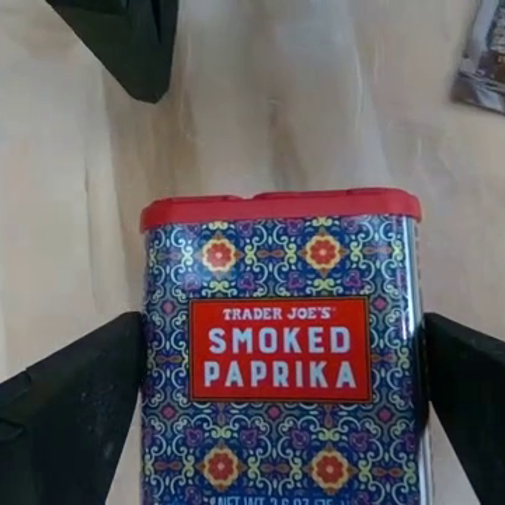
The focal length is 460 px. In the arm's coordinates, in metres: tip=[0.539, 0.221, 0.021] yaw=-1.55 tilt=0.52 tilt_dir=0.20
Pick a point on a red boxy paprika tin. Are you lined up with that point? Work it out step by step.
Red boxy paprika tin: pixel (282, 400)
Spot straight below the gripper: (282, 332)
Error right in the picture ≈ 0.000 m
Error up in the picture ≈ -0.013 m
Picture right, in the arm's axes = (cos(yaw), sin(yaw)) = (cos(-1.55), sin(-1.55)) = (0.021, -1.000)
Picture up, in the arm's axes = (-sin(yaw), cos(yaw)) = (1.000, 0.021)
Move = error right * picture right + error up * picture up = 0.000 * (0.021, -1.000) + (-0.013) * (1.000, 0.021) = (-0.013, 0.000) m
New position = tip + move = (0.539, 0.221) + (-0.013, 0.000) = (0.526, 0.221) m
Length of the move = sqrt((-0.013)^2 + 0.000^2) = 0.013 m
Lined up (within 0.02 m)? 0.013 < 0.02, so yes
